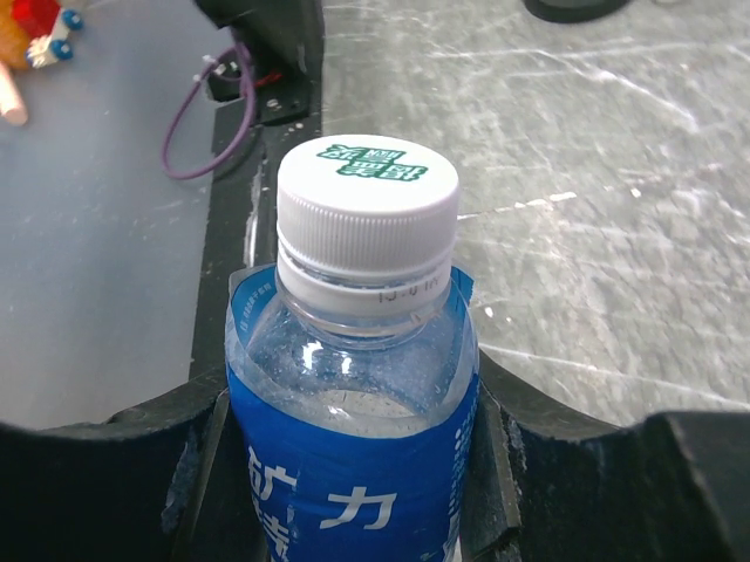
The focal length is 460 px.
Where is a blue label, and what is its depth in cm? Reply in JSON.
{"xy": [336, 497], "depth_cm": 7.7}
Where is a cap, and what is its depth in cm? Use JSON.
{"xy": [368, 204], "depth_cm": 6.3}
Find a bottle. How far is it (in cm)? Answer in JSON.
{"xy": [353, 351], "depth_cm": 7.7}
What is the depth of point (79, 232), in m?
0.50
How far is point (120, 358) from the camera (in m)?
0.42
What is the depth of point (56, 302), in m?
0.47
